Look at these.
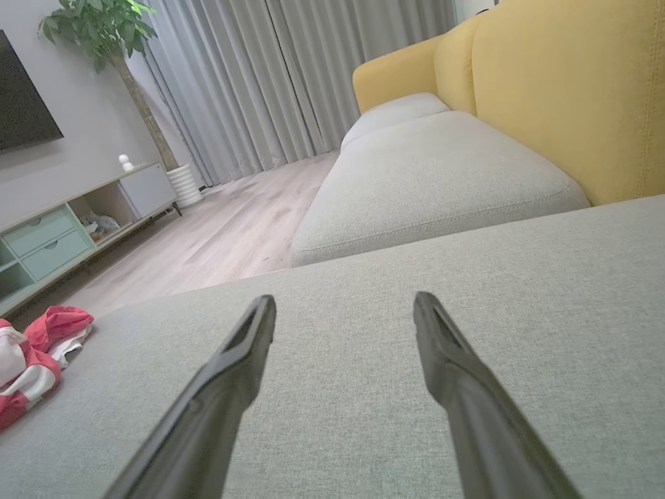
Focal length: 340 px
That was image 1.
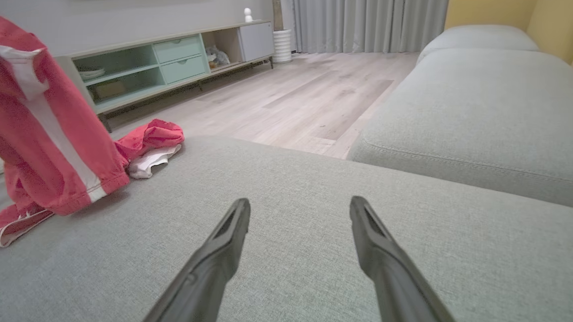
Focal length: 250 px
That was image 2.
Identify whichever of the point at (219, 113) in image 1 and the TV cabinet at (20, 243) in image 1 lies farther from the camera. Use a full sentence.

Comparing the TV cabinet at (20, 243) in image 1 and the point at (219, 113) in image 1, the more distant object is the point at (219, 113) in image 1.

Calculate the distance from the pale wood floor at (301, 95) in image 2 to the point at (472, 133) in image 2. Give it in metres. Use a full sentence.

Measured point to point, the pale wood floor at (301, 95) in image 2 and the point at (472, 133) in image 2 are 1.66 m apart.

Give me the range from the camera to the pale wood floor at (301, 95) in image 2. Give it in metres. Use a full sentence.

The pale wood floor at (301, 95) in image 2 lies at roughly 2.02 m from the camera.

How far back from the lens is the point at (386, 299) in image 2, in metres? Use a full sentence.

From the look of it, the point at (386, 299) in image 2 is 0.06 m from the camera.

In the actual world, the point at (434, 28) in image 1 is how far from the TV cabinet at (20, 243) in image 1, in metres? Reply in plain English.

Straight-line distance, the point at (434, 28) in image 1 to the TV cabinet at (20, 243) in image 1: 3.57 m.

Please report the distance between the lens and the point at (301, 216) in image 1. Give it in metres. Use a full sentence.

The z-distance from the camera to the point at (301, 216) in image 1 is 2.03 m.

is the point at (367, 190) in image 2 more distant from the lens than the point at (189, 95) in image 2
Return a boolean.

False

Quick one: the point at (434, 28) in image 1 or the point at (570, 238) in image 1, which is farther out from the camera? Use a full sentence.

Comparing the point at (570, 238) in image 1 with the point at (434, 28) in image 1, the object at greater depth is the point at (434, 28) in image 1.

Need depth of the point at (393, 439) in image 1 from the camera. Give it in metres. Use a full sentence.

The distance from the camera to the point at (393, 439) in image 1 comes out to 0.21 m.

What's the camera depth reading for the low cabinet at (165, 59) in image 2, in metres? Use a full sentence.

From where the picture was taken, the low cabinet at (165, 59) in image 2 is about 2.01 m away.

